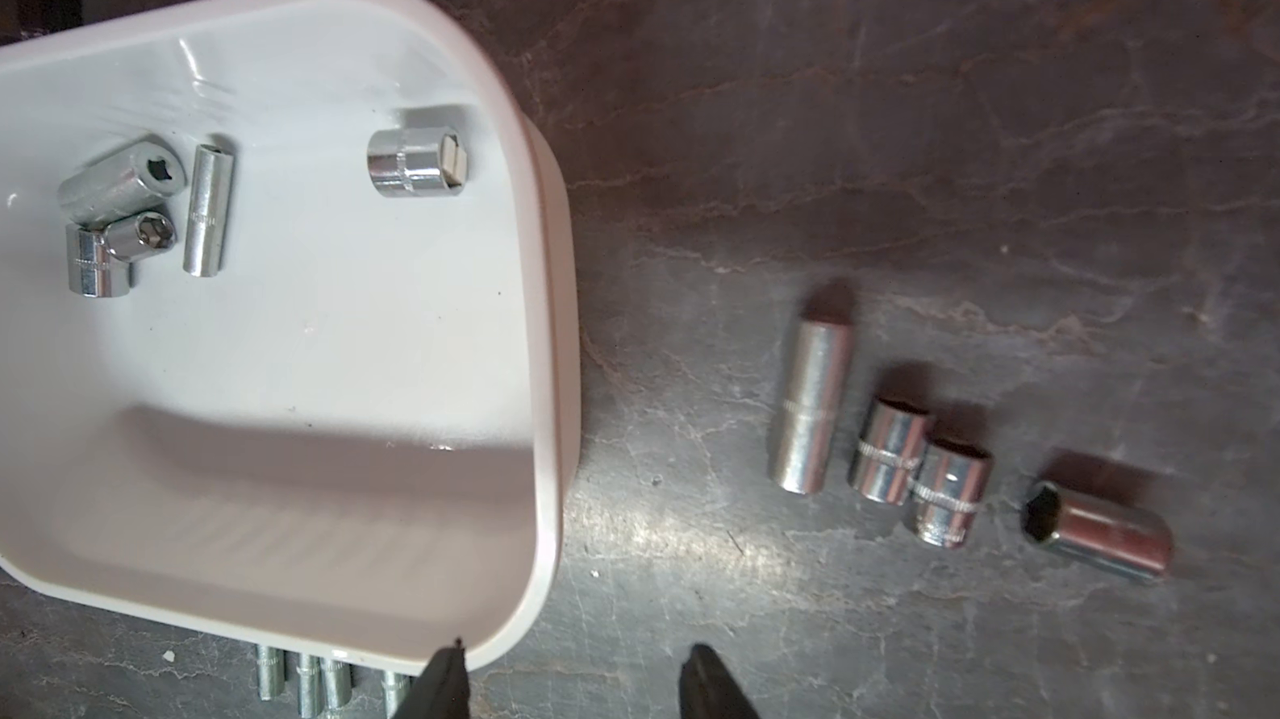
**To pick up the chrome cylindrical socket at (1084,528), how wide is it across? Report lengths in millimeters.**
16 millimeters or so.

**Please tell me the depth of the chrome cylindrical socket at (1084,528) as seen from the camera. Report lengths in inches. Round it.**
Roughly 6 inches.

